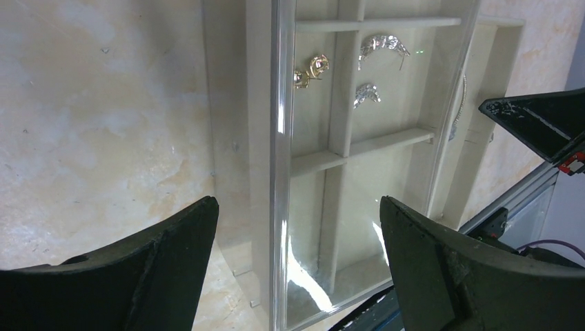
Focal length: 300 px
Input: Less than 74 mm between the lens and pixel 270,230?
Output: No.
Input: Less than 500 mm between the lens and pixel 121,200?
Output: Yes.
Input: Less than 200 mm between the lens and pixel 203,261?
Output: Yes.
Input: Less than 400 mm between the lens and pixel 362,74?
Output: Yes.
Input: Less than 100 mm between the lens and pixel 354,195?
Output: No.
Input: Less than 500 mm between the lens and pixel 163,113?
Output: Yes.
